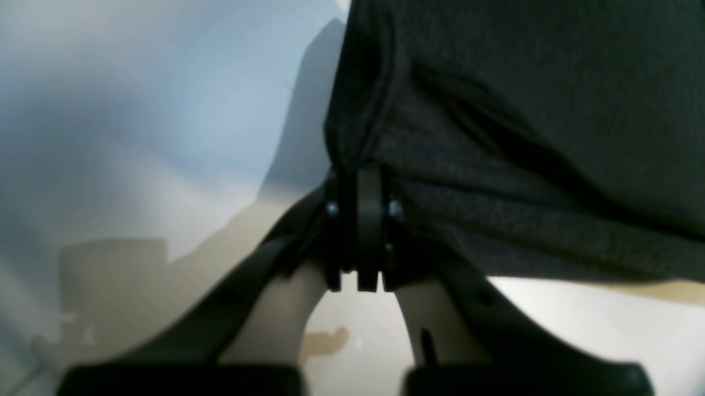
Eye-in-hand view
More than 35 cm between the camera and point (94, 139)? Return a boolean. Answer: False
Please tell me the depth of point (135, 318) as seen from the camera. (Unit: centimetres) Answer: Approximately 15.6 cm.
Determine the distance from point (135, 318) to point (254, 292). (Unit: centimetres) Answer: Approximately 14.2 cm.
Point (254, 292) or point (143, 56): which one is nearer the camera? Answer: Point (254, 292).
